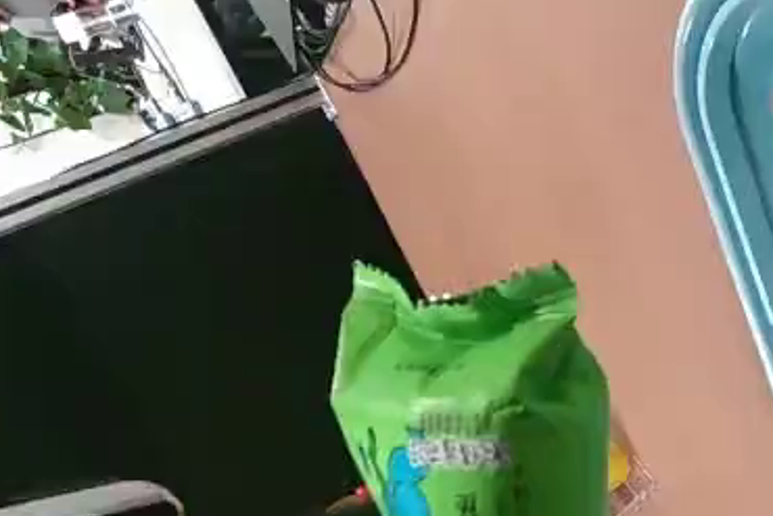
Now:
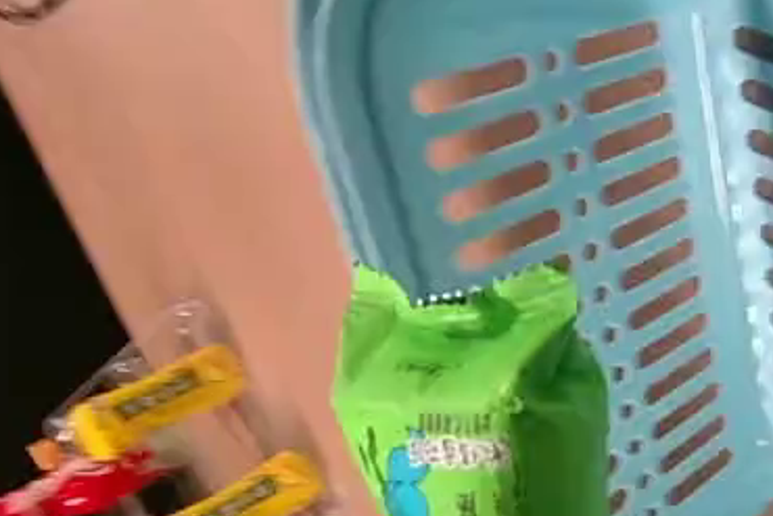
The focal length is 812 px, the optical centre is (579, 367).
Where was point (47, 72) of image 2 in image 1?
[386, 128]
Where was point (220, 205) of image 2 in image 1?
[536, 221]
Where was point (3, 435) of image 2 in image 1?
hidden
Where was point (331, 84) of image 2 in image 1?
[709, 100]
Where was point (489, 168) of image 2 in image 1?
out of view
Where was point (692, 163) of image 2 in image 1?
out of view
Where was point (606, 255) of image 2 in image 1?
out of view
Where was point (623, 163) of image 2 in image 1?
out of view
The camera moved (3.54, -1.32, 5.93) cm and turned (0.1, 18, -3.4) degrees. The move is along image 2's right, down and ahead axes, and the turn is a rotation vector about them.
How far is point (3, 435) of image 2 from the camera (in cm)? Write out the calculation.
In image 1: hidden, so can't triangulate
Depth by eye ≈ 109.6 cm
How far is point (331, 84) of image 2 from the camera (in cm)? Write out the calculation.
In image 1: (709, 100)
Lens distortion: small
Without the rotation = (709, 100) rotated by (-0.1, -18, 3.4) degrees = (468, 103)
Shift in x = 468 - 331 = 137 px
Pixels from centre = 468 - 579 = -111 px
Depth = (focal length * move right - pixels from centre * move ahead) / shift = (812 * 3.54 - (-111) * 5.93) / 137 = (2874.48 - (-658.23)) / 137 = 3532.71 / 137 = 25.8 cm
